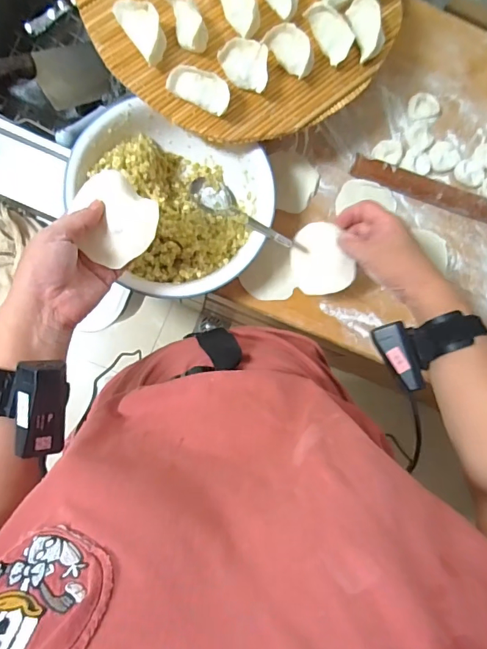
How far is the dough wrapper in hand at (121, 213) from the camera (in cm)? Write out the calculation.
Endpoints: (77, 192), (146, 250)
Physical size ~ 8.0 cm
Size in pixels = sqrt((146 - 77)**2 + (250 - 192)**2) = 90 px
Focal length ~ 440 px
Depth = focal length * physical size / size in pixels = 440 * 8.0 / 90 = 39.1 cm
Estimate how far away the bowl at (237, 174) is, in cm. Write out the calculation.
Endpoints: (66, 166), (263, 244)
Physical size ~ 24.4 cm
Size in pixels = sqrt((263 - 66)**2 + (244 - 166)**2) = 212 px
Depth = focal length * physical size / size in pixels = 440 * 24.4 / 212 = 50.6 cm
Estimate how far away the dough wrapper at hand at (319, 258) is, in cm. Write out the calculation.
Endpoints: (323, 221), (323, 295)
Physical size ~ 8.4 cm
Size in pixels = 295 - 221 = 74 px
Depth = focal length * physical size / size in pixels = 440 * 8.4 / 74 = 49.9 cm
